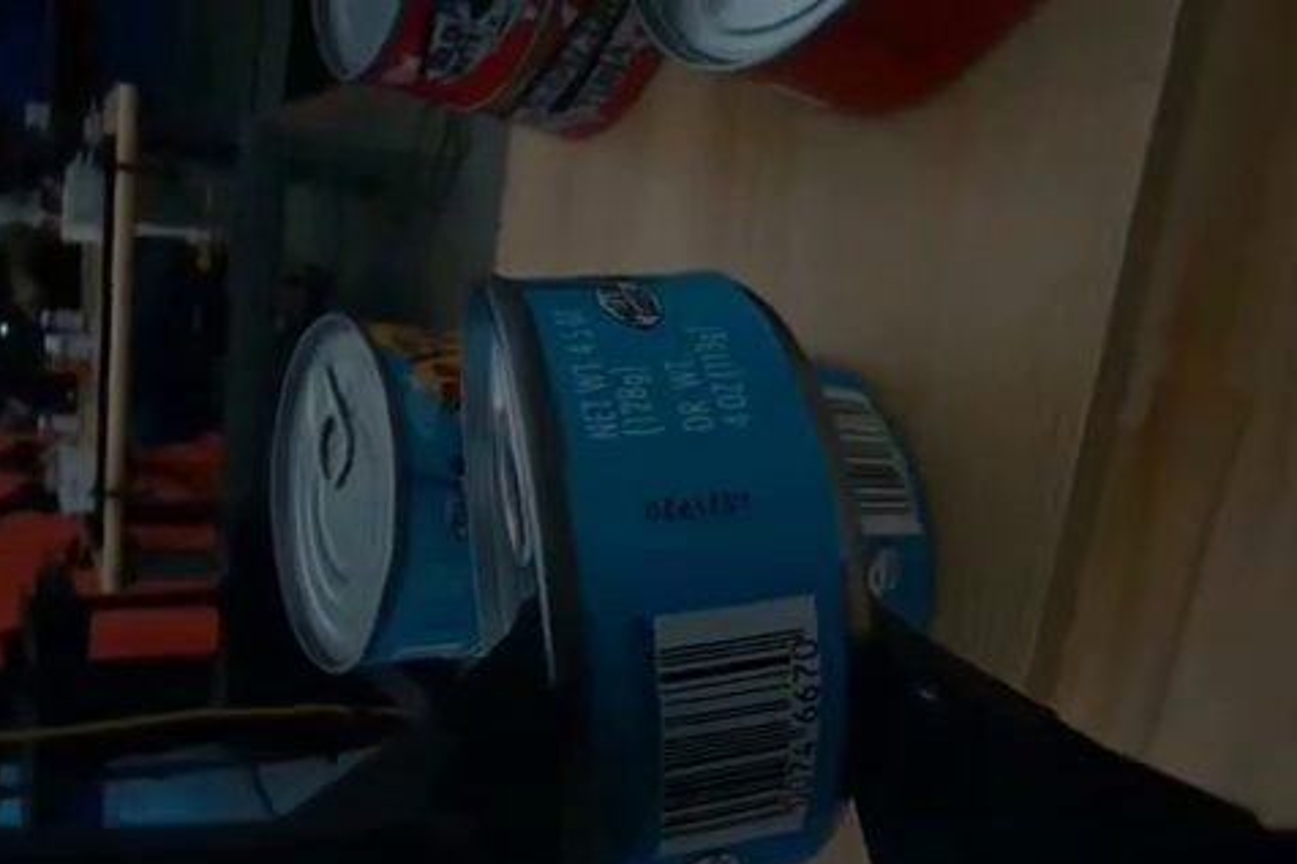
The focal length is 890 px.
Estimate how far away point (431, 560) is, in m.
0.191
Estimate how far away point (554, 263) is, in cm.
25.2
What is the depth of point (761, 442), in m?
0.090
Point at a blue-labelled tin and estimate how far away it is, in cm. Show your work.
Position in the image: (374, 560)
Endpoints: (359, 326), (381, 661)
Apparent size = √((381 - 359)² + (661 - 326)²) = 336 px
Real size ≈ 7.8 cm
Distance from the camera = focal length · real size / apparent size = 890 · 7.8 / 336 = 20.7 cm
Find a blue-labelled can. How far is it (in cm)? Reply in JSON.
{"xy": [876, 464], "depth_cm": 15.1}
